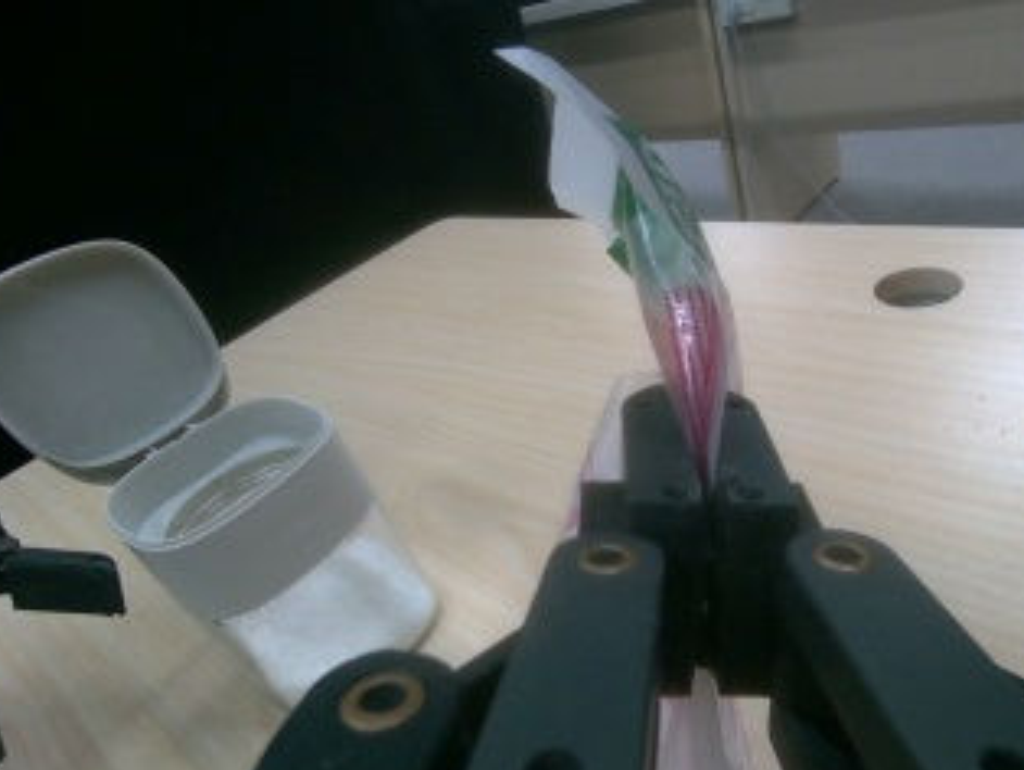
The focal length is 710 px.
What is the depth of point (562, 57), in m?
1.995
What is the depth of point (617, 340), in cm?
46.5
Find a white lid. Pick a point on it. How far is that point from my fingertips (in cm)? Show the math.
Where the fingertips would meet: at (671, 433), depth ≈ 11.2 cm
White lid: at (79, 347), depth ≈ 25.6 cm
Ahead = object depth − fingertip depth = 25.6 − 11.2 = 14.4 cm
Right of the fingertips ≈ -20.4 cm
Down from the fingertips ≈ -2.3 cm
Straight-line distance = √(ahead² + right² + down²) = √(14.4² + (-20.4)² + (-2.3)²) = 25.1 cm
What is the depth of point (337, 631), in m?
0.267
